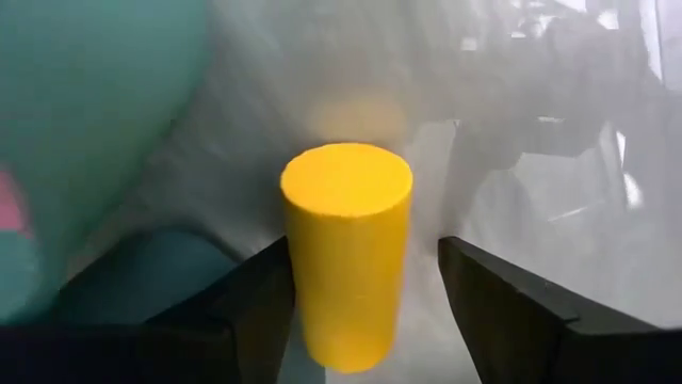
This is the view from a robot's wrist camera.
According to the wrist camera, the round yellow block at 346,180 sits relative to the claw's center line at 3.1 centimeters up.
The sideways correction needed to align the end effector with the round yellow block at 346,180 is 0.9 centimeters left.
